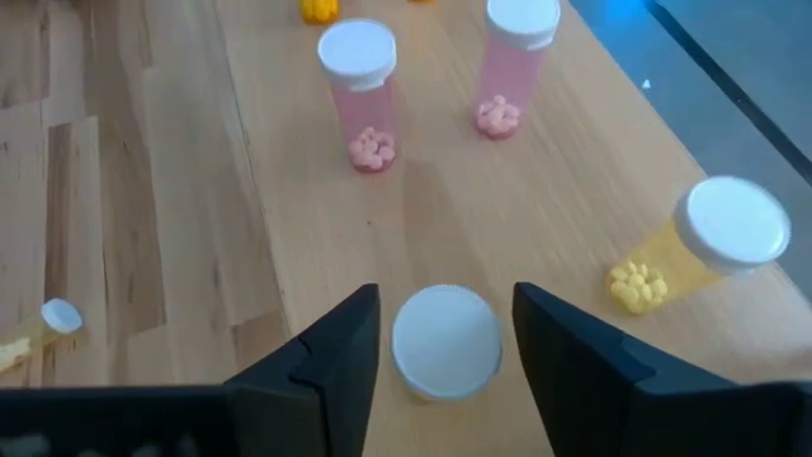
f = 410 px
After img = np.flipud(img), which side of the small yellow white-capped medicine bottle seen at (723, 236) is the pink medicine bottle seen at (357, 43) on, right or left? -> left
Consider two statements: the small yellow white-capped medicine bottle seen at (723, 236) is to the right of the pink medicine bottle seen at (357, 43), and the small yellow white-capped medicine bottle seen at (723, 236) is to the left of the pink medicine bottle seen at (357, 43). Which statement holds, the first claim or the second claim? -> the first claim
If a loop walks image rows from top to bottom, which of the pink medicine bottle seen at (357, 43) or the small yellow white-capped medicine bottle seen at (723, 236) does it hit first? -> the pink medicine bottle
